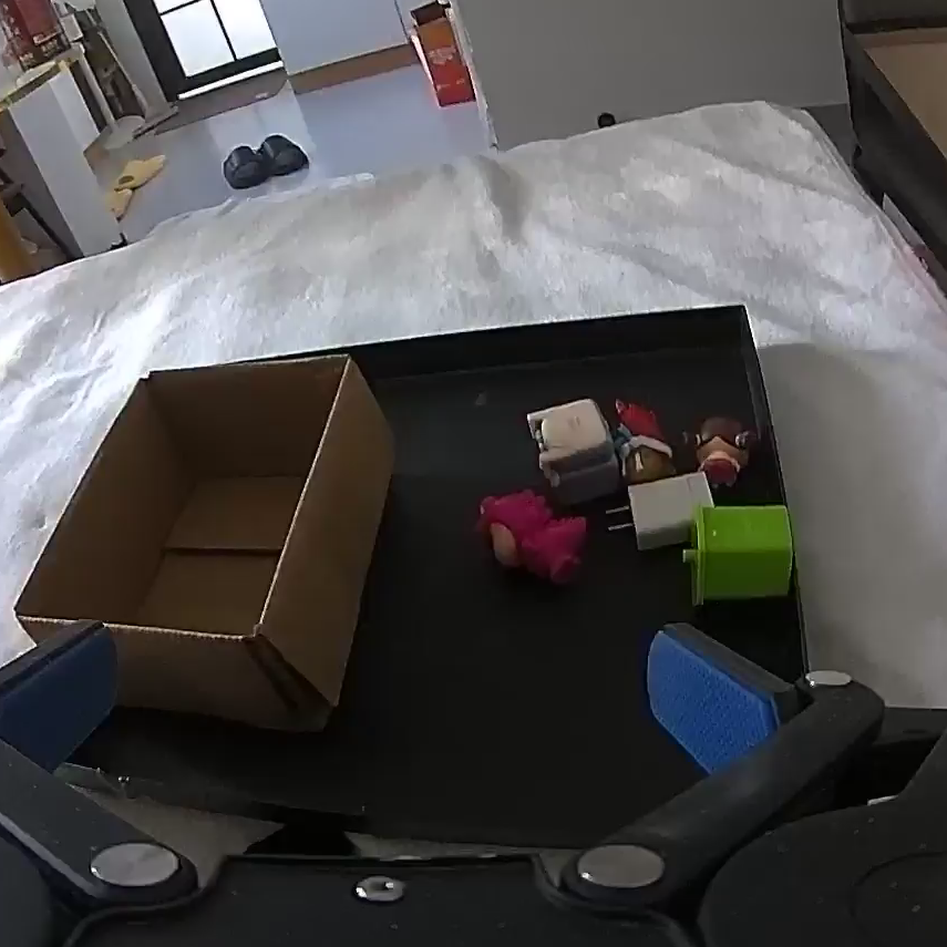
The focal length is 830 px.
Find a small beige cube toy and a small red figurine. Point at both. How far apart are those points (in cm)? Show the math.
Small beige cube toy: at (576, 445), depth: about 43.2 cm
Small red figurine: at (521, 526), depth: about 41.8 cm
Offset in the image plane: about 5.2 cm
Depth offset = 43.2 - 41.8 = 1.4 cm
Distance = sqrt(offset in the image plane^2 + depth offset^2) = sqrt(5.2^2 + 1.4^2) = 5.4 cm
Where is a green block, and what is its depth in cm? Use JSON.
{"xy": [742, 556], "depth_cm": 34.6}
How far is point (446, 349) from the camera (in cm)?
56.2
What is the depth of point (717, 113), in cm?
76.3
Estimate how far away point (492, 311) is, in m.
0.638
